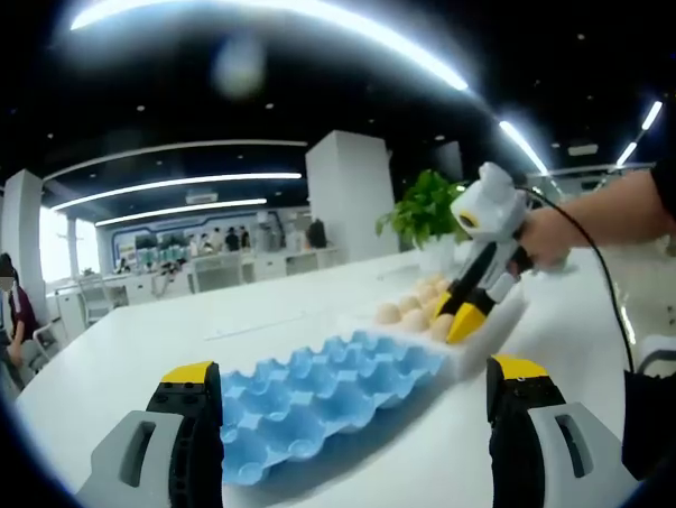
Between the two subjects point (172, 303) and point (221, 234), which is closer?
point (172, 303)

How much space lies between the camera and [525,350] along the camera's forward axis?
0.21 metres

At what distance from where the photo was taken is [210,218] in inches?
191.39

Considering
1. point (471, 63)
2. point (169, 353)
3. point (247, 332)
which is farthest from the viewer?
point (471, 63)

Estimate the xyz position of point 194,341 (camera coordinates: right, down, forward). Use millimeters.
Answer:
(-293, 176, 396)

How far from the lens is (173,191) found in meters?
4.28

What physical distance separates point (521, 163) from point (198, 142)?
5.56 meters

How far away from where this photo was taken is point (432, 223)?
0.71 meters

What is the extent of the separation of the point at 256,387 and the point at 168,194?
5.70m

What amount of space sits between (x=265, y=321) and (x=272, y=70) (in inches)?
104.96

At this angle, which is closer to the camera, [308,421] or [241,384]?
[308,421]

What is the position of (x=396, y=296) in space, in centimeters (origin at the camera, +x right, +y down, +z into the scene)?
(14.3, 10.6, 57.0)

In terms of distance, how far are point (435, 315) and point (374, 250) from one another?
10.945ft

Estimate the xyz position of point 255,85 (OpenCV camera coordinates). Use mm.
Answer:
(-1005, -1961, 2161)

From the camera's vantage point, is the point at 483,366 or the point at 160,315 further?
the point at 160,315

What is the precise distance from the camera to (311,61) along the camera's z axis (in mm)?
1938

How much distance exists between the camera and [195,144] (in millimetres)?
2967

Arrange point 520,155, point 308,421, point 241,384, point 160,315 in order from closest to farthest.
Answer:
1. point 308,421
2. point 241,384
3. point 160,315
4. point 520,155

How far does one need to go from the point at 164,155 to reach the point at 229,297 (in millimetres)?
3761

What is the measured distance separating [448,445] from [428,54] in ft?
9.69

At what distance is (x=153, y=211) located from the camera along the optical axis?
412.4 cm

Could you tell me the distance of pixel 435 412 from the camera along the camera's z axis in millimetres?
170

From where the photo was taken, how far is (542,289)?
381 millimetres
